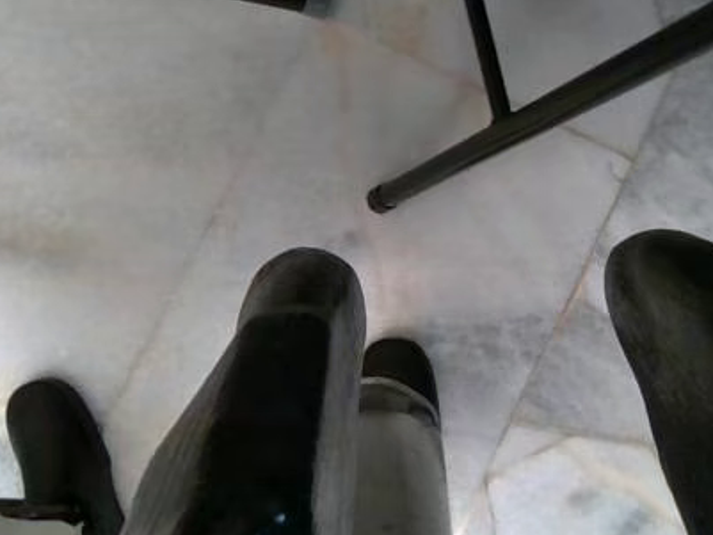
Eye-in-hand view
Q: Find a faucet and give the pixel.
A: not in this picture
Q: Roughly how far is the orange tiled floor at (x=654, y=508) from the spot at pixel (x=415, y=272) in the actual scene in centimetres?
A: not in this picture
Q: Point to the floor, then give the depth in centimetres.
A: (x=56, y=134), 66.2 cm
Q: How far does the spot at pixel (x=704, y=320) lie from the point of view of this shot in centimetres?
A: 7.5
